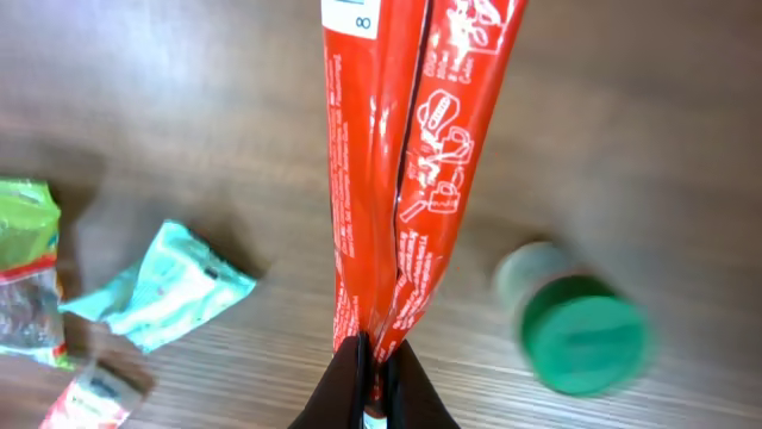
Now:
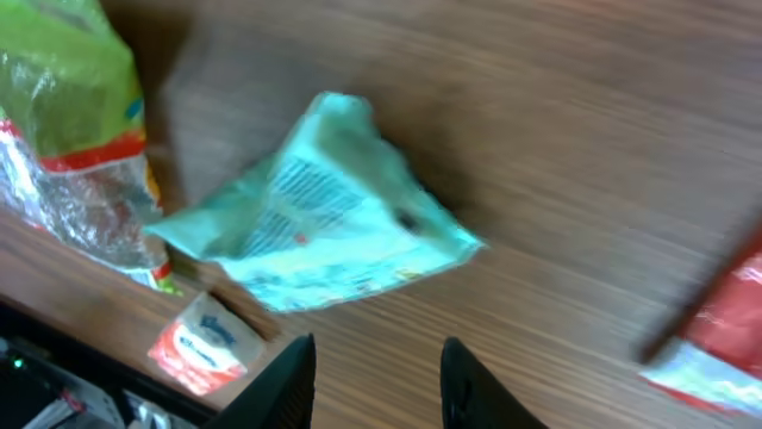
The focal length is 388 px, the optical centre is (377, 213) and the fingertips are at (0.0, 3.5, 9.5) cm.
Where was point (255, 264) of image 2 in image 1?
[134, 316]
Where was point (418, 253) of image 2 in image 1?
[223, 290]
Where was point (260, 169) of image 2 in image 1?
[136, 264]
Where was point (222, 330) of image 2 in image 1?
[107, 387]
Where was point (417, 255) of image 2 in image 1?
[223, 292]
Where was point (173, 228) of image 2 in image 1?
[79, 304]
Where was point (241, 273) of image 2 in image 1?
[125, 326]
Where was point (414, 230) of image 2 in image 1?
[218, 278]
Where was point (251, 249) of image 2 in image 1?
[132, 305]
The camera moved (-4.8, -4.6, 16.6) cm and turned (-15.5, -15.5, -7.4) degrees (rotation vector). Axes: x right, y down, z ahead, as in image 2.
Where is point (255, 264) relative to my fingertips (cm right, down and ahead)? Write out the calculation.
Match in image 1: (134, 316)
Lens distortion: small
Corrected for the turn = (134, 316) rotated by (15.5, 15.5, 7.4) degrees = (262, 182)
Shift in y = 182 − 264 = -82 px
Pixels from centre = 182 − 213 = -31 px
Depth = (focal length × move down − pixels from centre × move ahead) ÷ shift = (388 × (-4.6) − (-31) × 16.6) ÷ (-82) = (-1784.8 − (-514.6)) ÷ (-82) = -1270.2 ÷ (-82) = 15.5 cm
Right of the camera = (x − centre x) × depth ÷ focal length = (255 − 377) × 15.5 ÷ 388 = -4.9 cm
Down from the camera = (y − centre y) × depth ÷ focal length = (264 − 213) × 15.5 ÷ 388 = 2.0 cm
From the fingertips = (right, down, depth) − fingertips = (-4.9, 2.0, 15.5) − (0.0, 3.5, 9.5) = (-4.9, -1.5, 6.0) cm
If I closed now, would that point be between the fingertips? no
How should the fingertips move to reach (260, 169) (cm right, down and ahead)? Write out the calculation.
Match in image 1: (136, 264)
Lens distortion: small
Corrected for the turn = (136, 264) rotated by (15.5, 15.5, 7.4) degrees = (264, 136)
Shift in y = 136 − 169 = -33 px
Pixels from centre = 136 − 213 = -77 px
Depth = (focal length × move down − pixels from centre × move ahead) ÷ shift = (388 × (-4.6) − (-77) × 16.6) ÷ (-33) = (-1784.8 − (-1278.2)) ÷ (-33) = -506.6 ÷ (-33) = 15.4 cm
Right of the camera = (x − centre x) × depth ÷ focal length = (260 − 377) × 15.4 ÷ 388 = -4.6 cm
Down from the camera = (y − centre y) × depth ÷ focal length = (169 − 213) × 15.4 ÷ 388 = -1.7 cm
From the fingertips = (right, down, depth) − fingertips = (-4.6, -1.7, 15.4) − (0.0, 3.5, 9.5) = (-4.6, -5.2, 5.9) cm
If I closed now, would that point be between the fingertips? no
